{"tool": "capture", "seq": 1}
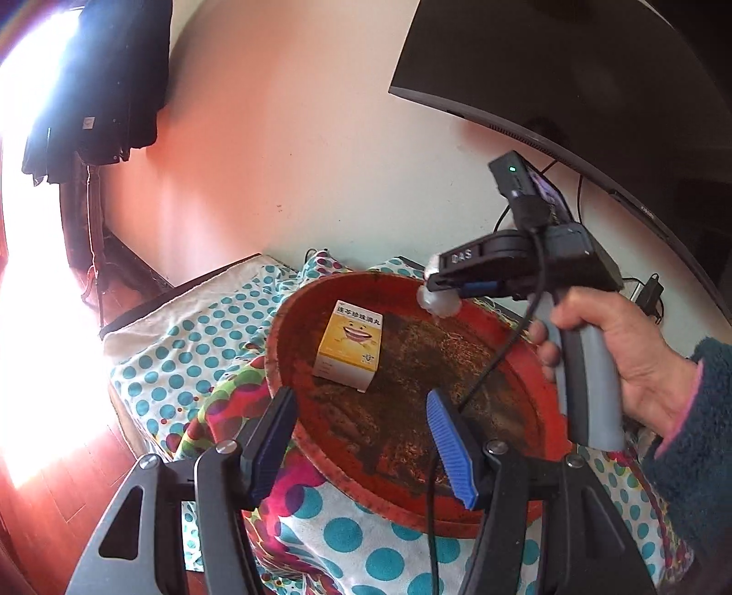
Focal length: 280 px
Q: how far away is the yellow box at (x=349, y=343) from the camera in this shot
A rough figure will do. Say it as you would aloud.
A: Twenty-five centimetres
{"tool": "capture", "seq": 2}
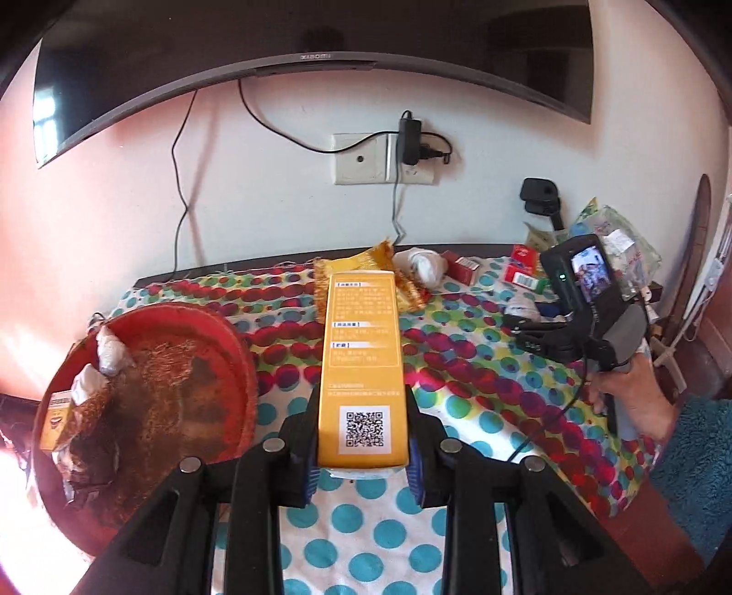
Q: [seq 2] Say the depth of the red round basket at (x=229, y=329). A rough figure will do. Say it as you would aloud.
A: Twenty-eight centimetres
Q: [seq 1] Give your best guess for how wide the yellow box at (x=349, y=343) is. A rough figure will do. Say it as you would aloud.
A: Five centimetres
